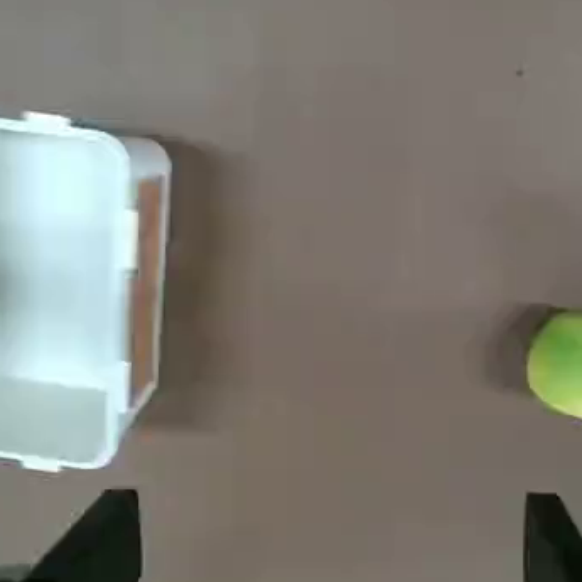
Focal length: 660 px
Input: Relative to where the hand is now, is the white plastic box at 21,228 left or right?
Output: left
Input: What's the along-axis gap between the gripper tips and the white plastic box at 21,228 (millimeters)? Just the number.
Output: 342
Input: In the end effector's frame, what's the up/down move from the current aim to the white plastic box at 21,228 (millimeters)? Just the number. Use signs: + is down.
Output: -53
